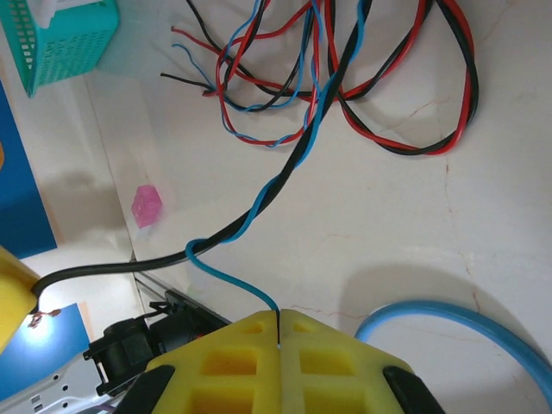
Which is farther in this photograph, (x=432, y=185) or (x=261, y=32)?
(x=261, y=32)

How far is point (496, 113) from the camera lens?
6.03 inches

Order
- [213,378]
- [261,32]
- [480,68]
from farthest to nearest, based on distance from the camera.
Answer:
[261,32] → [480,68] → [213,378]

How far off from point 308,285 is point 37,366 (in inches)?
26.25

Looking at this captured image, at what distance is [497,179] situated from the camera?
0.527 ft

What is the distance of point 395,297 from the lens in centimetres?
22.6

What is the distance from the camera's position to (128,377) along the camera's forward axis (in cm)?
42.6

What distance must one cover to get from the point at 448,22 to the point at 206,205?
0.305 meters

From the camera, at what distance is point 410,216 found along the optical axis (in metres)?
0.201

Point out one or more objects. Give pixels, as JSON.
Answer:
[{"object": "blue wire", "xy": [233, 280]}]

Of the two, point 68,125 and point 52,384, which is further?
point 68,125

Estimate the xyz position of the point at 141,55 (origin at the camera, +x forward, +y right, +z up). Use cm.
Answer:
(42.6, -16.9, 19.2)

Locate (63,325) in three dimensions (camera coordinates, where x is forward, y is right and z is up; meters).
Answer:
(0.691, -0.434, -0.244)

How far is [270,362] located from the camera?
0.065 meters

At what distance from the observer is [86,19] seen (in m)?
0.405

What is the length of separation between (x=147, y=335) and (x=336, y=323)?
302mm

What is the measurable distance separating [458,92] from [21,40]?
663mm

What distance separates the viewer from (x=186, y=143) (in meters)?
0.396
